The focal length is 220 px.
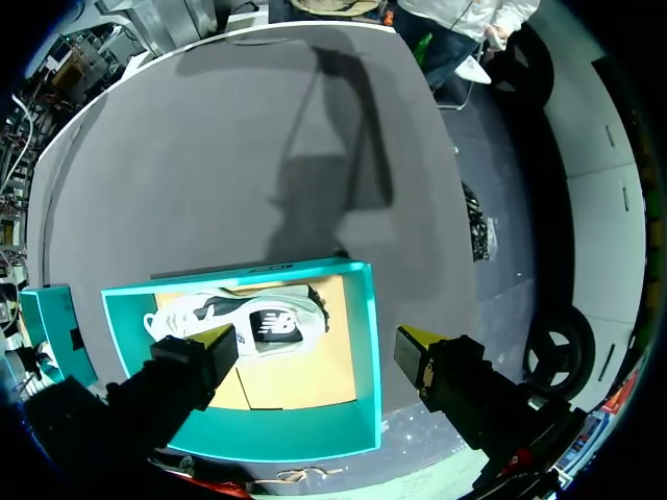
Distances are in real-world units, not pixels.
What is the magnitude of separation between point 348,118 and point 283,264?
293 mm

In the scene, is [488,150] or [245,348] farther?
[488,150]

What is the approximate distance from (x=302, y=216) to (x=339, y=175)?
94 millimetres

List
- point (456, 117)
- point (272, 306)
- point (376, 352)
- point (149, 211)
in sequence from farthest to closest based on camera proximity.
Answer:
point (456, 117), point (149, 211), point (272, 306), point (376, 352)

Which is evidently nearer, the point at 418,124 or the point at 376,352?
the point at 376,352

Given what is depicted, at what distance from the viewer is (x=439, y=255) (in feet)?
1.255

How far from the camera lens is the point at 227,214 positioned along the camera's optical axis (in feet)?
1.119

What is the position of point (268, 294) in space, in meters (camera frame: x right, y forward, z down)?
(-0.089, 0.326, 0.069)

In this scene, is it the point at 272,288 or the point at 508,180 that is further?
the point at 508,180

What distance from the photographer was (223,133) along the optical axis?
33.8 cm

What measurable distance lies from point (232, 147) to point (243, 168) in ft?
0.164

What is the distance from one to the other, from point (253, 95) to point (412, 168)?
13.55 inches

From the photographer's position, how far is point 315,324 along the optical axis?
259mm

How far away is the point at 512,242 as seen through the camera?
4.218 feet

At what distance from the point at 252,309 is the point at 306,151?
27.0cm

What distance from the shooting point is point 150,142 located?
318 mm

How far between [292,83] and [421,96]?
290 mm

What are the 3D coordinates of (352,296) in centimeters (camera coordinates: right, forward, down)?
(3.7, 30.0, 6.5)

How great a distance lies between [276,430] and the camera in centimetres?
28.2

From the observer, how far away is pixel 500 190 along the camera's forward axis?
1276mm

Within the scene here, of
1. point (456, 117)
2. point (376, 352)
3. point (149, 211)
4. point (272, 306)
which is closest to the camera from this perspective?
point (376, 352)

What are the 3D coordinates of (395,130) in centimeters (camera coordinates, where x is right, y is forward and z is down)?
(13.6, 37.4, -23.3)

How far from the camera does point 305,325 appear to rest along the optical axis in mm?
257
